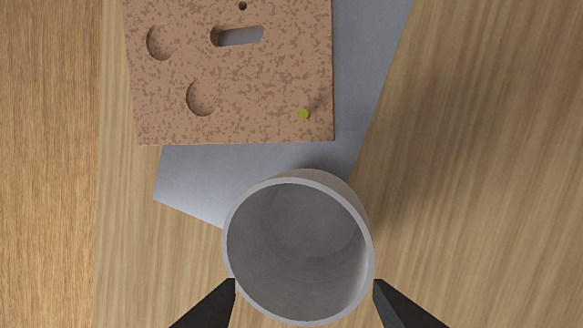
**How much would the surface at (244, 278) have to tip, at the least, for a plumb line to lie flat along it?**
0°

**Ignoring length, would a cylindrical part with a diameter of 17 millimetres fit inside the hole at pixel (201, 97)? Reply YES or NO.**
YES

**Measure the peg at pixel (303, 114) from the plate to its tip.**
12 millimetres

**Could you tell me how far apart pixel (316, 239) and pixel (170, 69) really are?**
219 millimetres

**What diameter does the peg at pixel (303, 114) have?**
8 millimetres

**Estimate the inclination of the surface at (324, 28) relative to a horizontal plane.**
0°

